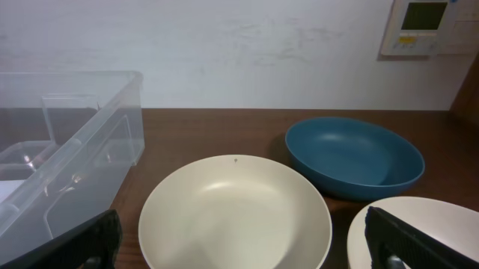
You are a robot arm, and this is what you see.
Relative position in the image: is the white bowl @ 235,216 right or left of the blue bowl @ 361,164?
(A) right
(B) left

B

To drag the white bowl @ 235,216 across to the blue bowl @ 361,164, does it go up or down in the image?
(A) up
(B) down

A

